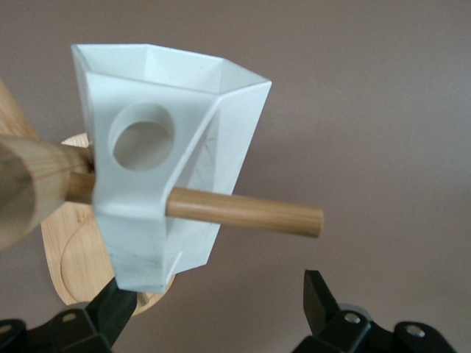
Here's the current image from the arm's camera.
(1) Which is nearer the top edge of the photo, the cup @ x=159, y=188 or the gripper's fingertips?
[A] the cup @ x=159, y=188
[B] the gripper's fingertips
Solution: [A]
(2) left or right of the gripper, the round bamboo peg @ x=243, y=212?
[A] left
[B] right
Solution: [B]
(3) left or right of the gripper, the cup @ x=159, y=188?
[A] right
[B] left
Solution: [B]
